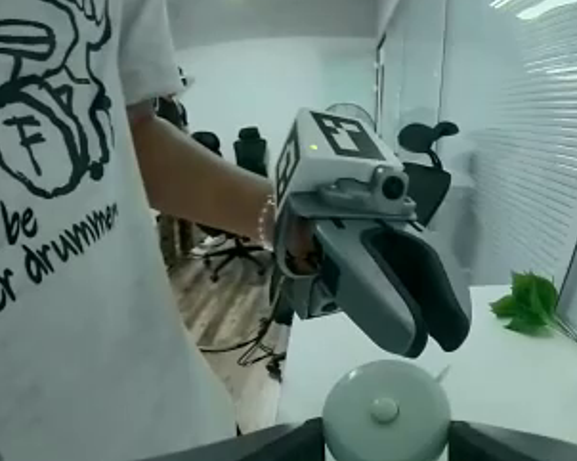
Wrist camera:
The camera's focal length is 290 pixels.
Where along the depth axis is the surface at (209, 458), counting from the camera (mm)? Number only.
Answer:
66
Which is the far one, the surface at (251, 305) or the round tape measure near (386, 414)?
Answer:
surface at (251, 305)
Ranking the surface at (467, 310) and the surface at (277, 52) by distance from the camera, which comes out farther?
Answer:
surface at (277, 52)
